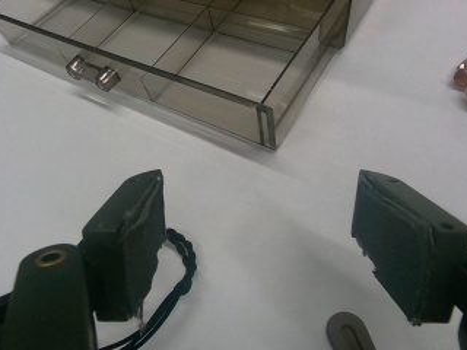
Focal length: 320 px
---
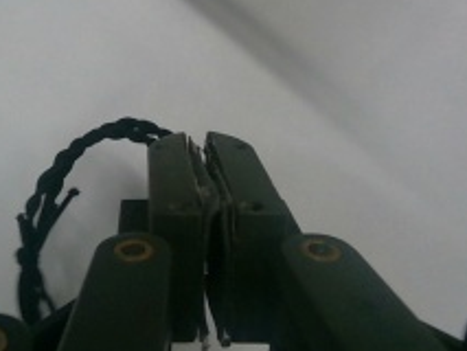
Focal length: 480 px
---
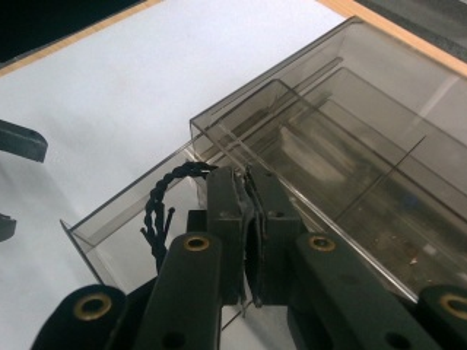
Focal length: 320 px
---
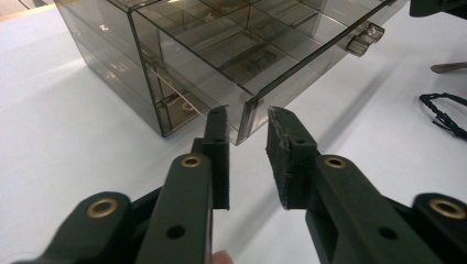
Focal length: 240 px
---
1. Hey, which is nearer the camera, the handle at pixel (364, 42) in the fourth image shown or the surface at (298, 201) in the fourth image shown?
surface at (298, 201) in the fourth image shown
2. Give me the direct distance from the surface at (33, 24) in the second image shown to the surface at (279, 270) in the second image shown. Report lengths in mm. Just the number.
117
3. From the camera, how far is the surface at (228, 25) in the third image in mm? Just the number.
356
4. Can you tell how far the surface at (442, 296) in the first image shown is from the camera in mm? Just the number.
66
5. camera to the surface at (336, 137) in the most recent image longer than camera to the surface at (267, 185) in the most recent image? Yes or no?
yes
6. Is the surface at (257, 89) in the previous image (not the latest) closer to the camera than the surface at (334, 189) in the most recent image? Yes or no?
no
